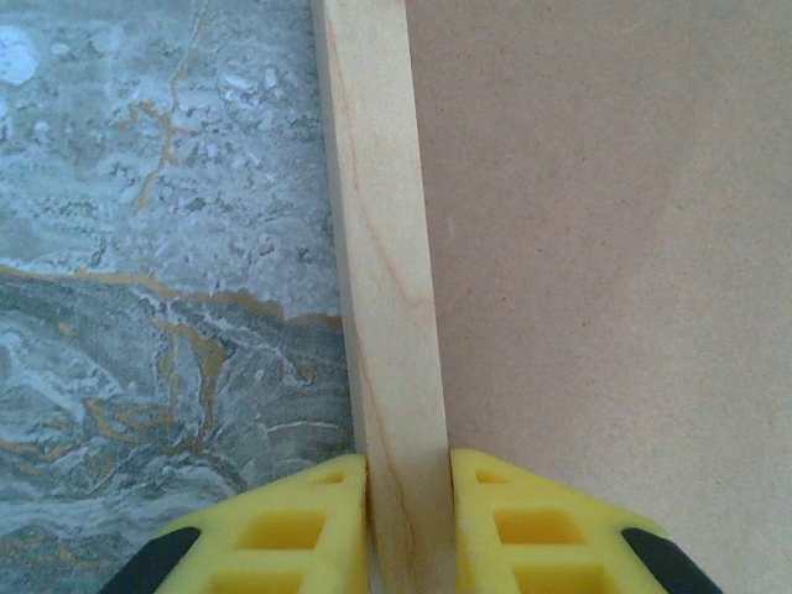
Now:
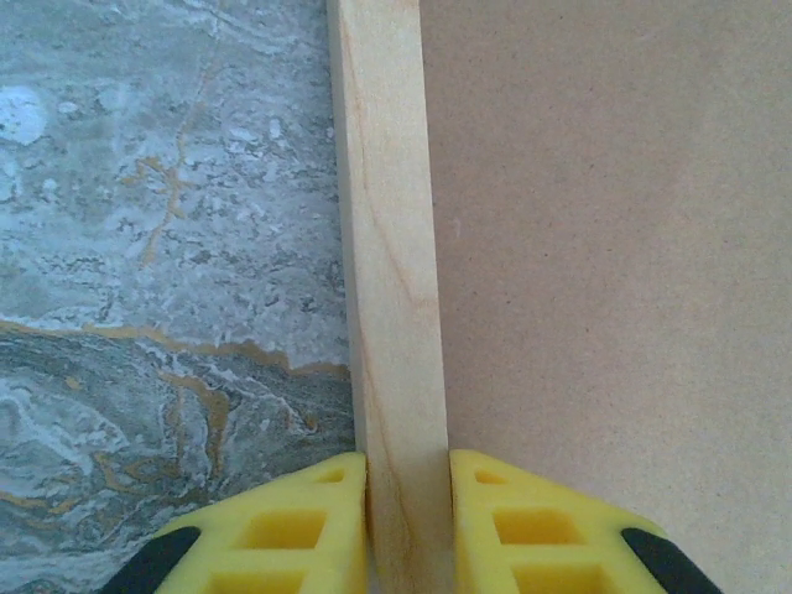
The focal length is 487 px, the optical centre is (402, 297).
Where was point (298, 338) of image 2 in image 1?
[294, 288]
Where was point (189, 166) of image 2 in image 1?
[184, 112]
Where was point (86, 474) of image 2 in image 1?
[78, 420]
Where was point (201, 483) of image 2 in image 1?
[194, 432]
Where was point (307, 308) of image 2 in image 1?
[302, 259]
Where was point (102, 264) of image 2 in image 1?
[94, 208]
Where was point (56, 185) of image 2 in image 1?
[48, 127]
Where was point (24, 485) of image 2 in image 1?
[15, 430]
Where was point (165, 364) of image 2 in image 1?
[158, 311]
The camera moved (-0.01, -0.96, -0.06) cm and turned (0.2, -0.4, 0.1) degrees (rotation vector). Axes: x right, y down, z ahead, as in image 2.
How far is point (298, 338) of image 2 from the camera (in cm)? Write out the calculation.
In image 1: (294, 288)
Lens distortion: small
With the camera's turn undone = (294, 288) rotated by (-0.2, 0.4, -0.1) degrees = (298, 290)
Parallax in y = 290 - 338 = -48 px
Pixels from centre = 290 - 297 = -7 px
Depth = (focal length * move down - pixels from centre * move ahead) / parallax = (487 * (-0.96) - (-7) * (-0.06)) / (-48) = (-467.52 - 0.42) / (-48) = -467.94 / (-48) = 9.7 cm
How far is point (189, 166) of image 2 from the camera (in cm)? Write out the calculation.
In image 1: (184, 112)
Lens distortion: small
With the camera's turn undone = (184, 112) rotated by (-0.2, 0.4, -0.1) degrees = (188, 115)
Parallax in y = 115 - 166 = -51 px
Pixels from centre = 115 - 297 = -182 px
Depth = (focal length * move down - pixels from centre * move ahead) / parallax = (487 * (-0.96) - (-182) * (-0.06)) / (-51) = (-467.52 - 10.92) / (-51) = -478.44 / (-51) = 9.4 cm
